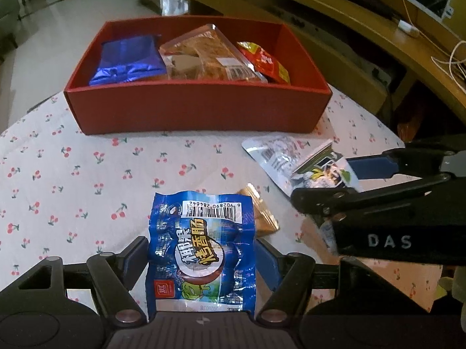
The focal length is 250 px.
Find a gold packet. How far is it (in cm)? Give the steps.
Pixel: (266, 225)
Opposite edges: (247, 183), (269, 234)
Span in pixels = √((269 − 247)² + (234 − 183)²) = 56 px
Real span ≈ 5.3 cm
Distance from the camera = focal length × real span / span in pixels = 250 × 5.3 / 56 = 23.7 cm
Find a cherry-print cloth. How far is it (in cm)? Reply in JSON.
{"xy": [49, 189], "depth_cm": 23.1}
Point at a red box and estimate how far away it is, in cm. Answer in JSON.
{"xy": [172, 104], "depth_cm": 24.0}
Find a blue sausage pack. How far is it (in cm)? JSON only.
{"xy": [200, 250], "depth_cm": 14.3}
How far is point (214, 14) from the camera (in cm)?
69.3
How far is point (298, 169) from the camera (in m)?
0.167
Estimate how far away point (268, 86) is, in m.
0.223
